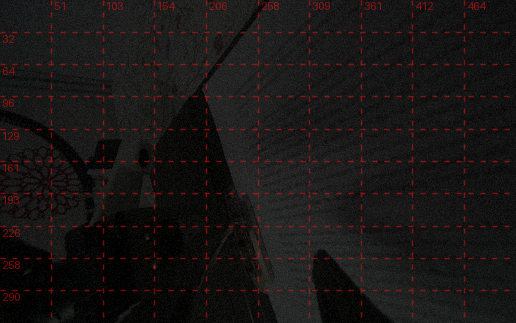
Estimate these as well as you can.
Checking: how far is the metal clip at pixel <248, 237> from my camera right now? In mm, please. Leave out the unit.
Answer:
164
